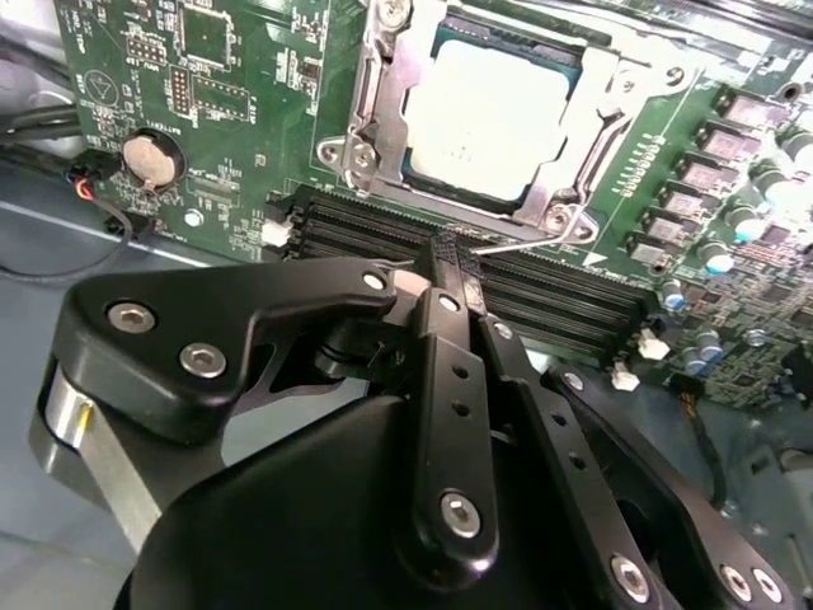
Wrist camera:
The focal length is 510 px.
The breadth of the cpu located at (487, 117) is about 4.8 cm.
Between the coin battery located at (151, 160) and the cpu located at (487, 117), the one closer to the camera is the cpu.
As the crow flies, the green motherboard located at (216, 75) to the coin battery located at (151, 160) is 4.3 cm.
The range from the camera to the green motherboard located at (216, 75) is 16.7 cm.
